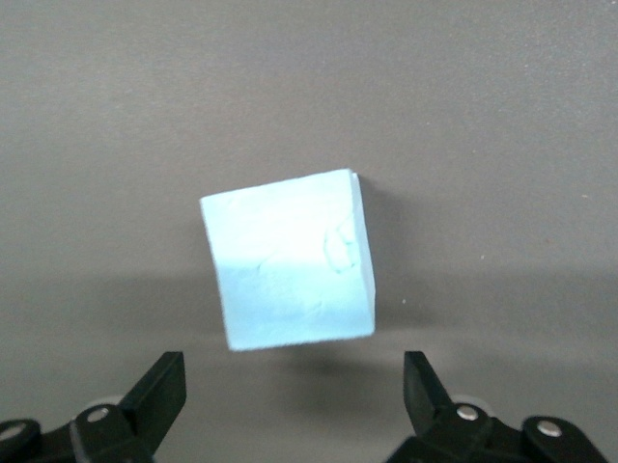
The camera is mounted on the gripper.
So how far away from us is the blue block @ (290,260) in this picture? Use m. No need to be exact. That's 0.14 metres.
Give me the range from the camera to the point at (299,254). Use m. No need to be exact. The depth is 0.14 metres.
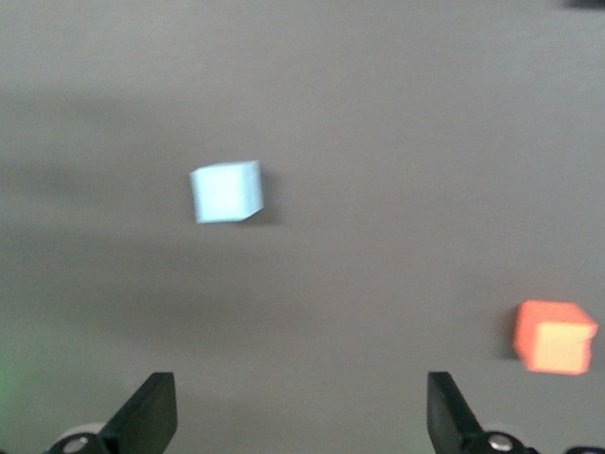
So how far away from us is the point at (480,32) in this picture? Use m. No need to be exact. That's 0.47 metres.
Give me the range from the camera to the orange block @ (554,336). Use m. No need to be exact. The depth is 0.47 metres.
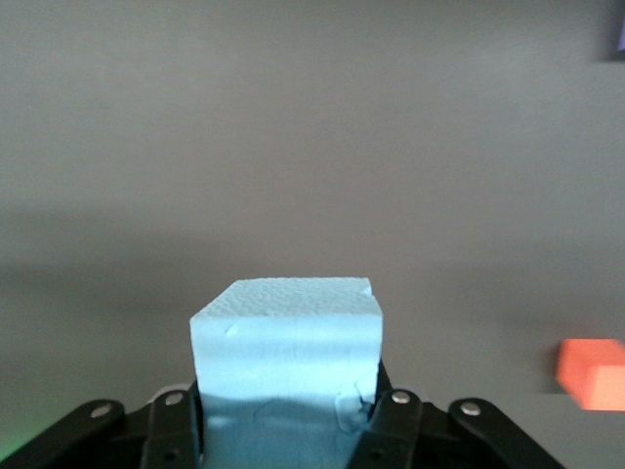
So how far away from us is the blue block @ (284,346) in this picture? Use m. No need to be exact. That's 0.13 metres.
Give me the range from the camera to the point at (460,91). Use m. No need to be exact. The depth is 0.43 metres.
